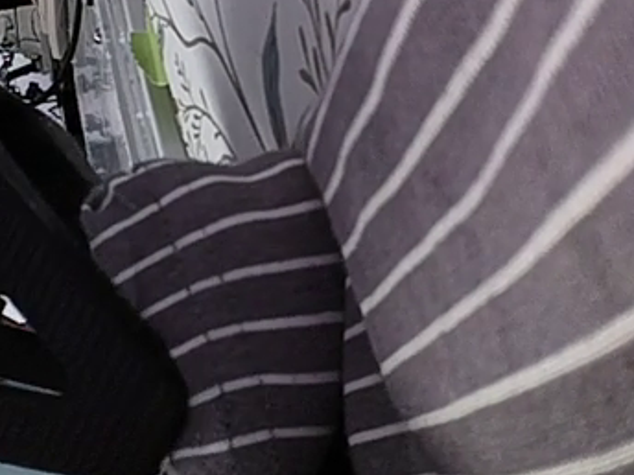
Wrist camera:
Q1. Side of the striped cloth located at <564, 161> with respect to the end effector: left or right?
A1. Right

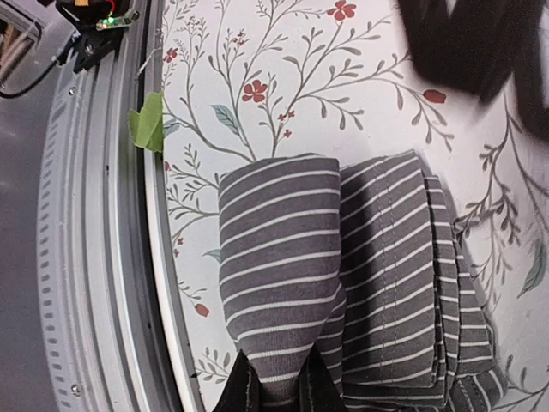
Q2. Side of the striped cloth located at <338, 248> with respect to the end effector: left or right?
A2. Right

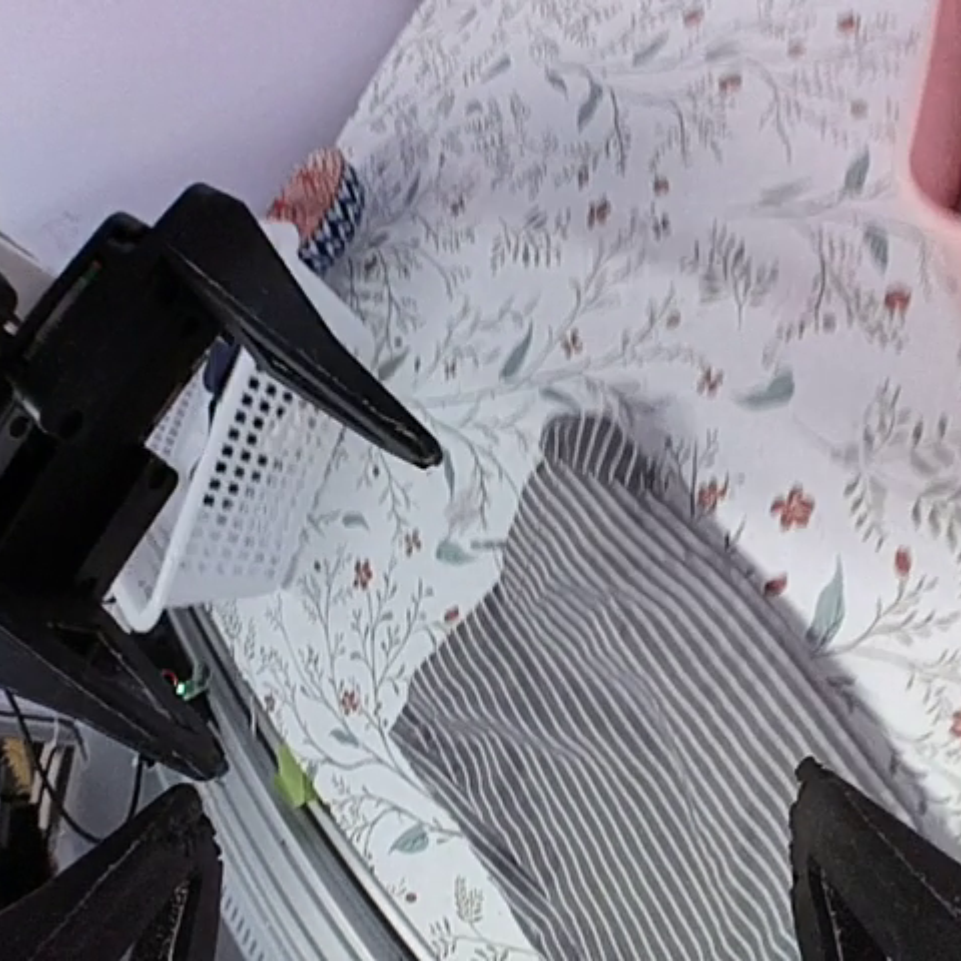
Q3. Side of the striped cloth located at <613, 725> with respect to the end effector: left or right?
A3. Right

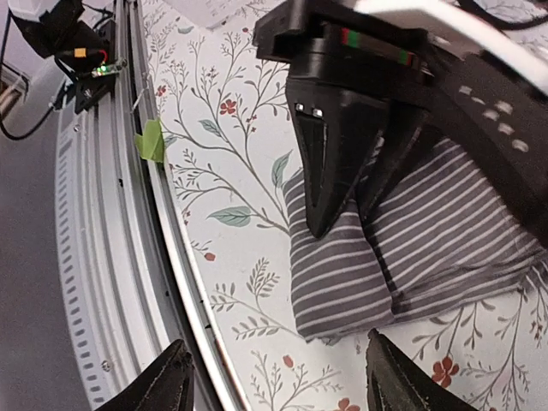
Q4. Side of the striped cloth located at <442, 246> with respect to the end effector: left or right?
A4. Right

